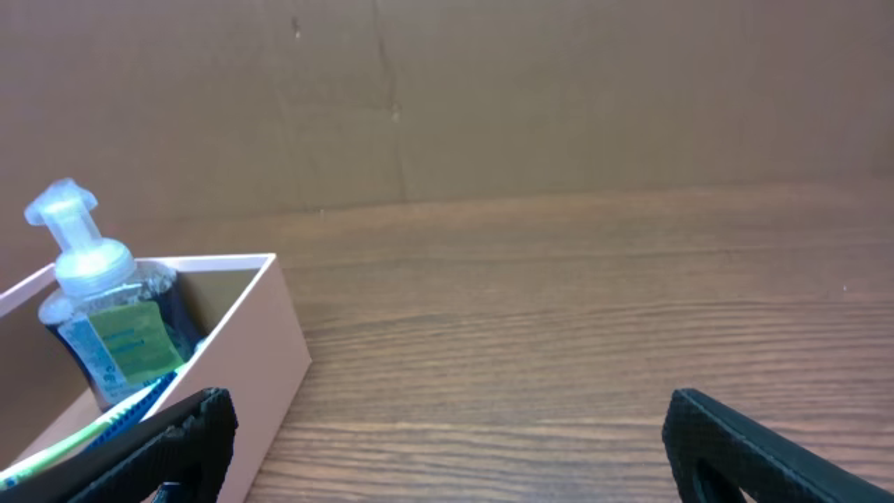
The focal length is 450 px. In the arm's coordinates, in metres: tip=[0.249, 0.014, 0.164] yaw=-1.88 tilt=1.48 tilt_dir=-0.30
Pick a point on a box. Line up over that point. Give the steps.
Box: pixel (253, 361)
Spot straight below the gripper: below the picture
Error right in the picture ~ -0.132 m
Error up in the picture ~ 0.147 m
Picture right, in the arm's axes = (cos(yaw), sin(yaw)) = (cos(-1.88), sin(-1.88)) = (-0.304, -0.953)
Picture up, in the arm's axes = (-sin(yaw), cos(yaw)) = (0.953, -0.304)
Move = error right * picture right + error up * picture up = -0.132 * (-0.304, -0.953) + 0.147 * (0.953, -0.304) = (0.180, 0.081) m
Target = tip + move = (0.249, 0.014) + (0.180, 0.081) = (0.429, 0.095) m
Distance to move = sqrt(0.180**2 + 0.081**2) = 0.197 m
Already lined up (within 0.02 m)? 0.197 >= 0.02, so no
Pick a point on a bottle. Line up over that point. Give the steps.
Bottle: pixel (113, 313)
Spot straight below the gripper: below the picture
Error right in the picture ~ -0.229 m
Error up in the picture ~ 0.170 m
Picture right, in the arm's axes = (cos(yaw), sin(yaw)) = (cos(-1.88), sin(-1.88)) = (-0.304, -0.953)
Picture up, in the arm's axes = (-sin(yaw), cos(yaw)) = (0.953, -0.304)
Move = error right * picture right + error up * picture up = -0.229 * (-0.304, -0.953) + 0.170 * (0.953, -0.304) = (0.232, 0.167) m
Target = tip + move = (0.249, 0.014) + (0.232, 0.167) = (0.481, 0.181) m
Distance to move = sqrt(0.232**2 + 0.167**2) = 0.286 m
Already lined up (within 0.02 m)? 0.286 >= 0.02, so no
